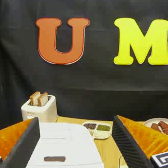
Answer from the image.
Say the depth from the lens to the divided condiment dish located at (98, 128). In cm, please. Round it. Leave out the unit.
80

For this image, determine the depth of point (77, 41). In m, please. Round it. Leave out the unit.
0.88

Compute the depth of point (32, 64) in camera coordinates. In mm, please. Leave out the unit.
922

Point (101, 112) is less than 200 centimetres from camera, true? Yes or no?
yes

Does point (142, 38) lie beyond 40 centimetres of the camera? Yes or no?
yes

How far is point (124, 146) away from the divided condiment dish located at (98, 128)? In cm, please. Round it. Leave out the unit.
71

